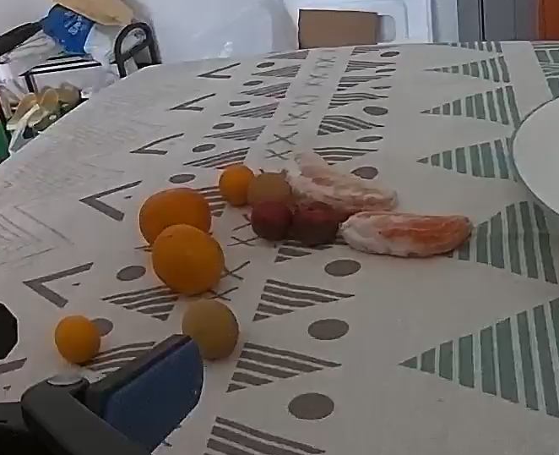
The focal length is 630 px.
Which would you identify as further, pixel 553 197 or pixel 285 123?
pixel 285 123

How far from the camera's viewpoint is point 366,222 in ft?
1.07

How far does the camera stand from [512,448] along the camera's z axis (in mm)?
213

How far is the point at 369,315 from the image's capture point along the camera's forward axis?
293 millimetres

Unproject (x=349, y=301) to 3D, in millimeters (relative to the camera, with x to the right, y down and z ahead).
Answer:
(33, 36, 304)

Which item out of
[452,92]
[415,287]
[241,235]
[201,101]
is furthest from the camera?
[201,101]

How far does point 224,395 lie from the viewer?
0.27m

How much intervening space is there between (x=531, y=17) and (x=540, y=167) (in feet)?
5.00

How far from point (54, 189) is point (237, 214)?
173 mm

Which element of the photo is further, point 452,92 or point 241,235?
point 452,92

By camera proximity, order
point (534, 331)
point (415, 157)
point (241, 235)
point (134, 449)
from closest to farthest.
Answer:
point (134, 449), point (534, 331), point (241, 235), point (415, 157)

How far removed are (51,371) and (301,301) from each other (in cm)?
13.4

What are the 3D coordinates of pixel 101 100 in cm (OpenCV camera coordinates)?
(-19.2, -13.1, 64.5)

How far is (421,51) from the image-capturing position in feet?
1.91

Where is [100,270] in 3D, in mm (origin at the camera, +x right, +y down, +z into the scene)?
(-109, 26, 373)

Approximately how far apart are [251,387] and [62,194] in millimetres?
259

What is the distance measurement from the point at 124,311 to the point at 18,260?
112mm

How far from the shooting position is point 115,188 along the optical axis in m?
0.44

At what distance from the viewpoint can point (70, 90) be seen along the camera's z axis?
2.03 m

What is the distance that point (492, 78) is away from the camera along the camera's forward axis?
0.49m

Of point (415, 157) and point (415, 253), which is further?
point (415, 157)

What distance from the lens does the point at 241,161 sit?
0.44 meters

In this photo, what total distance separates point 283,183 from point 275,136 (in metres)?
0.09
